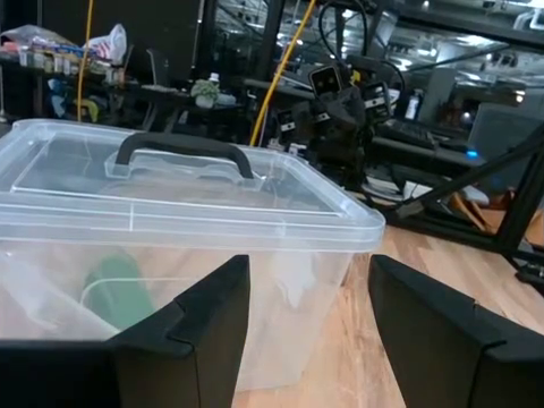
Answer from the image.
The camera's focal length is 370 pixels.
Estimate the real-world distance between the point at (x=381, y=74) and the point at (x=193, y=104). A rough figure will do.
1998 mm
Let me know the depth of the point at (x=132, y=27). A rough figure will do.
3096 mm
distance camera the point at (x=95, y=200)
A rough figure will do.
190 mm
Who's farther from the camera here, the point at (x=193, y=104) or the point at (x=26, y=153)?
the point at (x=193, y=104)
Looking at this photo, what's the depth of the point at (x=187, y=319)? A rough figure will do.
66 mm
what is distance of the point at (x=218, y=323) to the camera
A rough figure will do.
69 mm
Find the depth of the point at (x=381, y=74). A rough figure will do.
559 mm
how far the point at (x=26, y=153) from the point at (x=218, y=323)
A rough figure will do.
245 mm
